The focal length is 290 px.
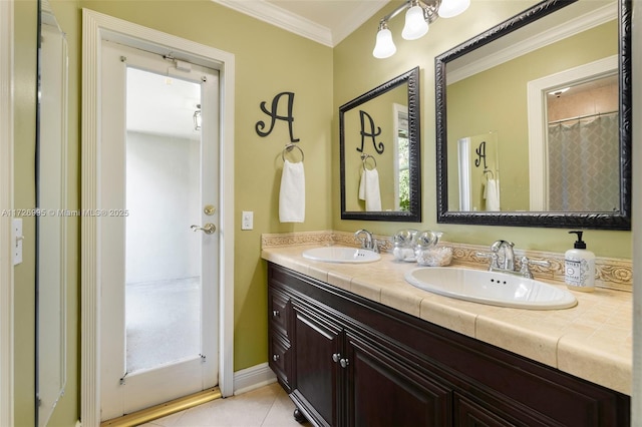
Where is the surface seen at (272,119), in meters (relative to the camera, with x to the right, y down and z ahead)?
(-0.33, -0.63, 1.95)

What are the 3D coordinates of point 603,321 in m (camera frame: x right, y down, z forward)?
(0.69, 0.26, 0.71)

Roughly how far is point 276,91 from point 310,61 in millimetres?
401

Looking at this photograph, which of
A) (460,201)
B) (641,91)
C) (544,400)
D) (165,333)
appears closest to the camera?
(641,91)

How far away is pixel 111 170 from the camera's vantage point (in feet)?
5.04

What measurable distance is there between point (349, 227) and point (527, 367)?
4.81ft

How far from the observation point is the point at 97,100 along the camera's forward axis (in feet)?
4.73

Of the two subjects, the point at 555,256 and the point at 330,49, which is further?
the point at 330,49

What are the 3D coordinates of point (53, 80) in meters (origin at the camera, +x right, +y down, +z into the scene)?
(-1.00, -0.50, 1.09)

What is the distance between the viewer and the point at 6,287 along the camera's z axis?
0.71 metres

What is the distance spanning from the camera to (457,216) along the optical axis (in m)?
1.39

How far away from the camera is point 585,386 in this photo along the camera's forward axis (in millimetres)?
586

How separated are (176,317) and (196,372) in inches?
14.2

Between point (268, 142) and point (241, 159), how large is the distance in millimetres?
228

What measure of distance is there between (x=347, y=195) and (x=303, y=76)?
3.03 feet

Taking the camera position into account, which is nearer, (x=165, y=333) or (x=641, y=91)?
(x=641, y=91)

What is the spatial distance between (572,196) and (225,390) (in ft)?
6.56

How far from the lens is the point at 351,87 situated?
2.07 metres

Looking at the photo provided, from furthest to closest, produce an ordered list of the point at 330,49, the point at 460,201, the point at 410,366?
1. the point at 330,49
2. the point at 460,201
3. the point at 410,366

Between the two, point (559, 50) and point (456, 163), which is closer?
point (559, 50)

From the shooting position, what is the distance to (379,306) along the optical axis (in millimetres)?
1030

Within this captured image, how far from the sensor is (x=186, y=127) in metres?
1.76

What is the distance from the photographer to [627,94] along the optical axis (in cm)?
93
